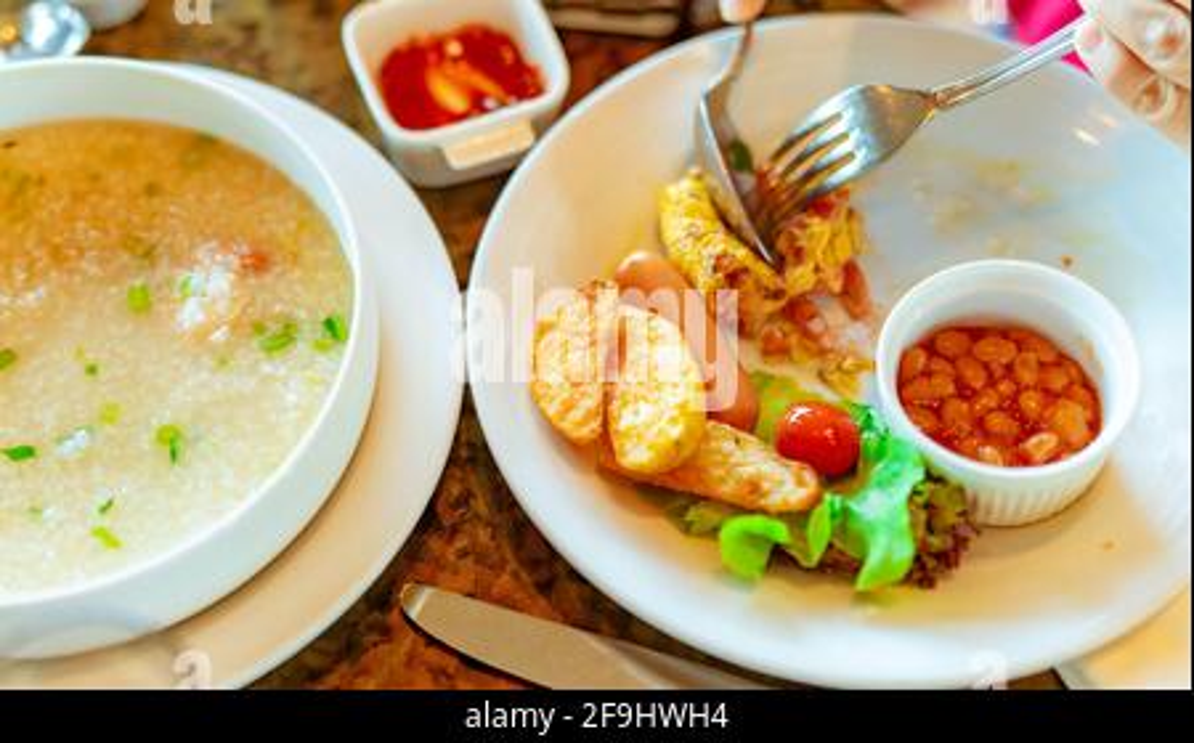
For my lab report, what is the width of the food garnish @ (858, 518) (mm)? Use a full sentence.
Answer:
Width-wise, the food garnish @ (858, 518) comes in at 71 millimetres.
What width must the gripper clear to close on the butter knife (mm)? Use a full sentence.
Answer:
Width-wise, the butter knife comes in at 19 millimetres.
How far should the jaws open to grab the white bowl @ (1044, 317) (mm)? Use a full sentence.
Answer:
A gripper closing on the white bowl @ (1044, 317) needs an opening of about 80 millimetres.
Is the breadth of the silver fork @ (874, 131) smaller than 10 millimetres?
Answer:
No
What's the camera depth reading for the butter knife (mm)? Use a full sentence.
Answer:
Measured from the camera, the butter knife is 598 millimetres away.
